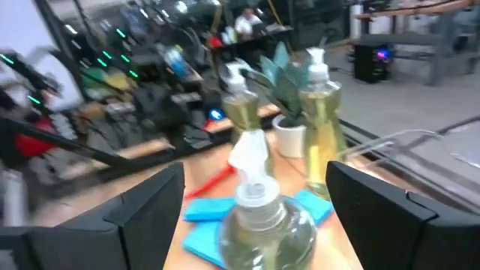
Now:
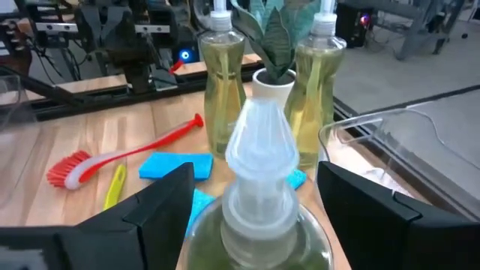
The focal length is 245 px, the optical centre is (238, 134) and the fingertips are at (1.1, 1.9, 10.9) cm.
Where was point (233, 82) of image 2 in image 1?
[254, 130]
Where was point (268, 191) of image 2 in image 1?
[256, 177]
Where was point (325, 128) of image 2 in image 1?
[339, 156]
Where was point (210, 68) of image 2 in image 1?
[233, 122]
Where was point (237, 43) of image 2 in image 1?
[252, 98]
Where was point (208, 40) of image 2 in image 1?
[229, 100]
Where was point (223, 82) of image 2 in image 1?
[246, 132]
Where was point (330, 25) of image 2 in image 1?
[323, 71]
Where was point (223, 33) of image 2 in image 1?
[240, 92]
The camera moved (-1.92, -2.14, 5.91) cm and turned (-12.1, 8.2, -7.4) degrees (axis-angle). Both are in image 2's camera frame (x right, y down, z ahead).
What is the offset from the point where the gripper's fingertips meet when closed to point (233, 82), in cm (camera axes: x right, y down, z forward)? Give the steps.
Match in image 1: (254, 130)
Lens distortion: small, but the parallax is too slight for a reliable depth
Estimated depth: about 35.1 cm
Right of the camera = (x - centre x) * depth / focal length = (233 - 238) * 35.1 / 245 = -0.7 cm
Down from the camera = (y - centre y) * depth / focal length = (82 - 134) * 35.1 / 245 = -7.4 cm
Offset = (right, down, depth) - fingertips = (-0.7, -7.4, 35.1) - (1.1, 1.9, 10.9) = (-1.8, -9.3, 24.2) cm
Is that point where the fingertips would close? no
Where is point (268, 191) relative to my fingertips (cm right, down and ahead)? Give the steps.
Match in image 1: (256, 177)
Lens distortion: small
With the camera's turn undone = (256, 177) rotated by (12.1, -8.2, 7.4) degrees = (219, 125)
Shift in y = 125 - 191 = -66 px
Pixels from centre = 125 - 134 = -9 px
Depth = (focal length * move down - pixels from centre * move ahead) / shift = (245 * (-2.14) - (-9) * 5.91) / (-66) = (-524.3 - (-53.19)) / (-66) = -471.11 / (-66) = 7.1 cm
Right of the camera = (x - centre x) * depth / focal length = (268 - 238) * 7.1 / 245 = 0.9 cm
Down from the camera = (y - centre y) * depth / focal length = (191 - 134) * 7.1 / 245 = 1.7 cm
Offset = (right, down, depth) - fingertips = (0.9, 1.7, 7.1) - (1.1, 1.9, 10.9) = (-0.2, -0.2, -3.8) cm
Is that point where the fingertips would close? maybe
